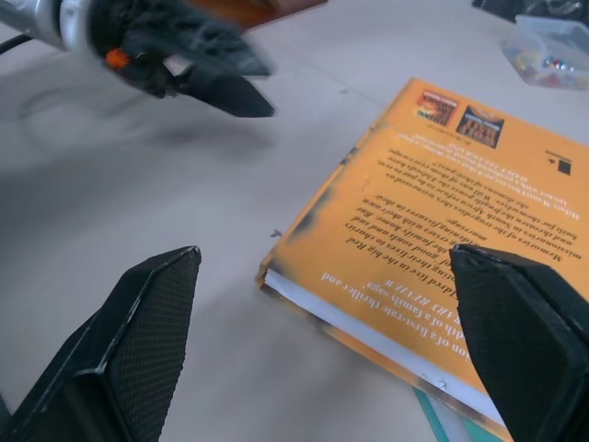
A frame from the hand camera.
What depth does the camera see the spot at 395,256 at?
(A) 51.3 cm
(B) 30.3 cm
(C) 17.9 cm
C
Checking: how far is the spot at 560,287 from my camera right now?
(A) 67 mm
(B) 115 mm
A
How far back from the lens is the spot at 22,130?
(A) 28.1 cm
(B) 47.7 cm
A
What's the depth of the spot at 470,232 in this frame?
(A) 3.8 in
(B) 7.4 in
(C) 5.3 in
B
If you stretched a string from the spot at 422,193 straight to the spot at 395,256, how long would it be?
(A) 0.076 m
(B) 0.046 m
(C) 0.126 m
B
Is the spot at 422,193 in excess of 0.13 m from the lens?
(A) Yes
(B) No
A
